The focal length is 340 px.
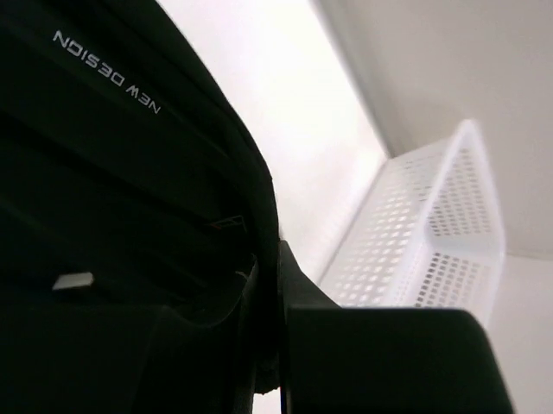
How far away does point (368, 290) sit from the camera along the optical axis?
0.302 meters

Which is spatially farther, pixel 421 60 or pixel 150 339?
pixel 421 60

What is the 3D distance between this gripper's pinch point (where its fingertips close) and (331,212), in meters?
0.232

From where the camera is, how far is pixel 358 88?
1.307ft

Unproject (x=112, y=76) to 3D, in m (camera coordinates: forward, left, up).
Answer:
(0.169, 0.086, 0.065)

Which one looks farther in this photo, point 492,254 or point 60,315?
point 492,254

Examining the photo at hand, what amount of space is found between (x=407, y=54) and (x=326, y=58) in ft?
0.336

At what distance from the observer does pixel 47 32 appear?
158mm

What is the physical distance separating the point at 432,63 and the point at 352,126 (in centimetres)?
11.0

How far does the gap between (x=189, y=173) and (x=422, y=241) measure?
0.446 m

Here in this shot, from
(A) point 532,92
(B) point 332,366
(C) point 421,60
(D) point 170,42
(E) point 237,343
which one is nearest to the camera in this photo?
(B) point 332,366

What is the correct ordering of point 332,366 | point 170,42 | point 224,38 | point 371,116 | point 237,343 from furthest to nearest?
1. point 371,116
2. point 224,38
3. point 170,42
4. point 237,343
5. point 332,366

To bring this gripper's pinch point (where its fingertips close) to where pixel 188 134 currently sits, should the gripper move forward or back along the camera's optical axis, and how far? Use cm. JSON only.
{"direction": "forward", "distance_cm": 3.2}

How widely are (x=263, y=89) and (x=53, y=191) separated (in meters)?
0.186

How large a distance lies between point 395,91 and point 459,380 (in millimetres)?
450

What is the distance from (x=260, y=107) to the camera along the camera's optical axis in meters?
0.295

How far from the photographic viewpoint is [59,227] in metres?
0.176

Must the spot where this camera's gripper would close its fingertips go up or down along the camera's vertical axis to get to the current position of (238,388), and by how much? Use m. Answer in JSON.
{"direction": "down", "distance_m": 0.019}

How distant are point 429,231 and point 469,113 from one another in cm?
21.7

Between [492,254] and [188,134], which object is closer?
[188,134]

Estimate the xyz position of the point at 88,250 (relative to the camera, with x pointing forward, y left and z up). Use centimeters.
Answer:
(18.4, 10.7, -2.5)

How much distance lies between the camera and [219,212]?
19.1 cm

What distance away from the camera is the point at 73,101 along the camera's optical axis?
16.7 centimetres

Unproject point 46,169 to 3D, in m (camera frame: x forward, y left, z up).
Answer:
(0.170, 0.121, 0.018)

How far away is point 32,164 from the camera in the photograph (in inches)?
6.60

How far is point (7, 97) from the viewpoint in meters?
0.157

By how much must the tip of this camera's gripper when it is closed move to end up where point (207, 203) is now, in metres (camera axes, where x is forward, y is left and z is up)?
(0.042, 0.037, 0.019)
